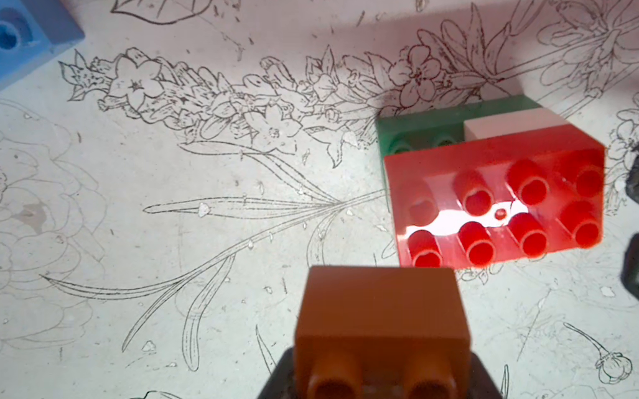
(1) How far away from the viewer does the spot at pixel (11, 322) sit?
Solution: 222 mm
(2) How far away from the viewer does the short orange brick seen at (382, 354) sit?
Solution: 77 mm
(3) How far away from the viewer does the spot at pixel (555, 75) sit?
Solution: 155 mm
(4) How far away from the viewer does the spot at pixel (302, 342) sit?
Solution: 79 mm
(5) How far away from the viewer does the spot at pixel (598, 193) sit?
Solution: 112 mm
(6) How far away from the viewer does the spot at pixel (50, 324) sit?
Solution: 221 mm
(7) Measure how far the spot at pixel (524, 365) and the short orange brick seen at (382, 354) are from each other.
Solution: 183 mm
